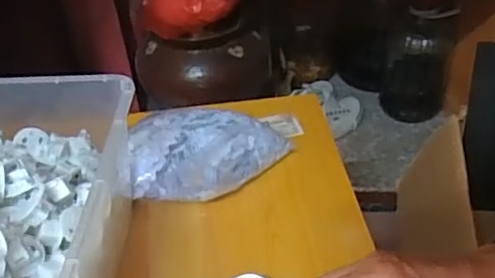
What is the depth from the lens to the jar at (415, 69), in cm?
141.1
